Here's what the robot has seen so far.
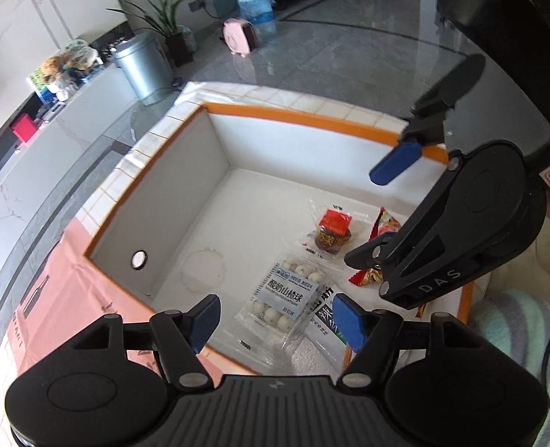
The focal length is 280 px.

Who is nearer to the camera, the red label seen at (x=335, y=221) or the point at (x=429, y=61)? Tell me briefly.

Should be the red label seen at (x=335, y=221).

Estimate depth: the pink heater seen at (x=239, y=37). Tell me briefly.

About 137.1 centimetres from the camera.

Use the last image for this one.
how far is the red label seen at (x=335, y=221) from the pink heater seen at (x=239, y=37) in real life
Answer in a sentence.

My estimate is 159.5 centimetres.

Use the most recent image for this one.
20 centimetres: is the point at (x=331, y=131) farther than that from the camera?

Yes

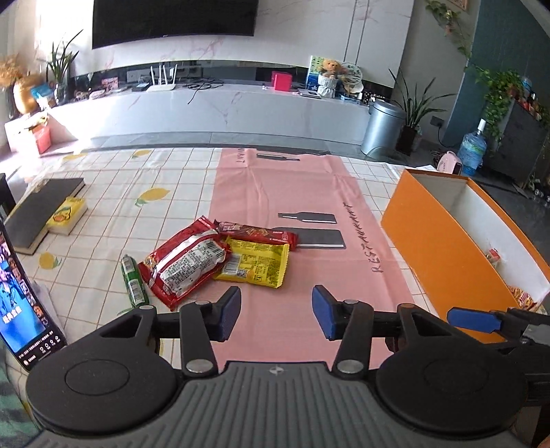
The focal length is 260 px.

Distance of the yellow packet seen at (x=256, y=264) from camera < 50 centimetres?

Yes

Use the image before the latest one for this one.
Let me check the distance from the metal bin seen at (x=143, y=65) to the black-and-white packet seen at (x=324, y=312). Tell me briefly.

Close to 152.9 centimetres.

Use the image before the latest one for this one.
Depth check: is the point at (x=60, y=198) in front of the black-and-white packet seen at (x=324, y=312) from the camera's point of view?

No

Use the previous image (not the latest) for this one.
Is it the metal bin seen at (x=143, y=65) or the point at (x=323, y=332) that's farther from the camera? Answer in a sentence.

That would be the metal bin seen at (x=143, y=65).

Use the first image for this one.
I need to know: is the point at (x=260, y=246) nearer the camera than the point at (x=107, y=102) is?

Yes

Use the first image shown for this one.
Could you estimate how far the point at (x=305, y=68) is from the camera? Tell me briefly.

Looks like 128.3 centimetres.

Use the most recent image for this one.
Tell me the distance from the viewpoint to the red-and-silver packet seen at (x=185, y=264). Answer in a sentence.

Its depth is about 28.4 centimetres.

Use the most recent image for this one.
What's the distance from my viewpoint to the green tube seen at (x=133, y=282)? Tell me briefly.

Maybe 26.0 centimetres.

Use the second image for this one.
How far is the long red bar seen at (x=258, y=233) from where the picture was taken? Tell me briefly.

Depth: 35.6 centimetres.

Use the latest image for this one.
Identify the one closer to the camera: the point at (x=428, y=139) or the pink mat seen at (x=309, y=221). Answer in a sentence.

The pink mat seen at (x=309, y=221) is closer to the camera.

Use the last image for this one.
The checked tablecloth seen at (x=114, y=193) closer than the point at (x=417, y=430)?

No

